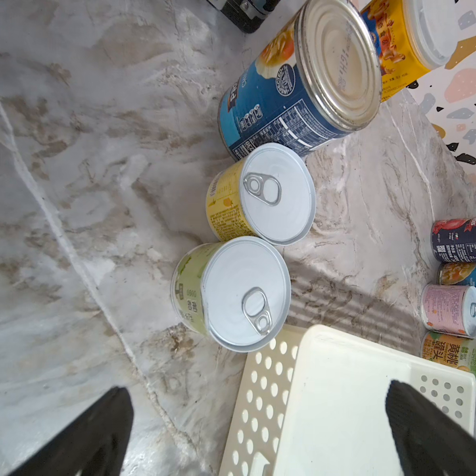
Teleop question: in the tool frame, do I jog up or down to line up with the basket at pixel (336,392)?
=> down
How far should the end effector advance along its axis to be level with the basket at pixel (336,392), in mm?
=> 149
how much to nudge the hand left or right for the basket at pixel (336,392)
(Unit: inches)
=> right 3.6
